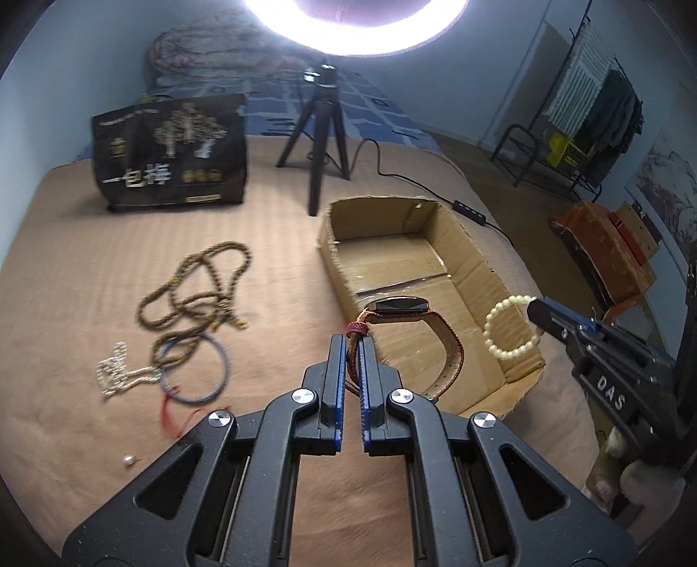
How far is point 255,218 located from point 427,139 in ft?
1.965

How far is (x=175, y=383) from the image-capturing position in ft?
0.634

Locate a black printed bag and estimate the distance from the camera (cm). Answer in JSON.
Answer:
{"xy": [170, 153], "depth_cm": 26.5}

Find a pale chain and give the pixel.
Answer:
(113, 375)

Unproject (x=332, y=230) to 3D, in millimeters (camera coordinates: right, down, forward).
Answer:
(-20, -53, 315)

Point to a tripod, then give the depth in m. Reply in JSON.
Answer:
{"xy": [319, 132], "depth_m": 0.316}

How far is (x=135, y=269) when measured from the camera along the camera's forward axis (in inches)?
9.64

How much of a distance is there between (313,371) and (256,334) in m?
0.170

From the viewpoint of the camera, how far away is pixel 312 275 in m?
0.302

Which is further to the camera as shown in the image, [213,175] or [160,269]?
[213,175]

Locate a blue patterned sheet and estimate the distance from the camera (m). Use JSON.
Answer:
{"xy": [349, 100], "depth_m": 0.790}

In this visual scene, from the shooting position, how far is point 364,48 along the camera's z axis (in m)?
0.233

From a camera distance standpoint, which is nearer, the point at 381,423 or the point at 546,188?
the point at 381,423

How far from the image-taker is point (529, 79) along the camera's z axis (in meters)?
1.313

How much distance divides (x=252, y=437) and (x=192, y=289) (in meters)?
0.240

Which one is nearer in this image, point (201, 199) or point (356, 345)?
point (356, 345)

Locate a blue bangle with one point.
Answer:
(205,371)

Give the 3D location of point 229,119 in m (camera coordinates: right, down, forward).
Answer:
(-0.145, -0.189, 0.264)

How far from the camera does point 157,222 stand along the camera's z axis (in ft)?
0.958

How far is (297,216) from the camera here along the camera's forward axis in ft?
1.175

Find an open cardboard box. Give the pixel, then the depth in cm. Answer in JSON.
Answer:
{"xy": [470, 257], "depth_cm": 31.5}

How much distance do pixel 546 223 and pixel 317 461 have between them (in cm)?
180.3

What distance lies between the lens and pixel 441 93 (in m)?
1.463
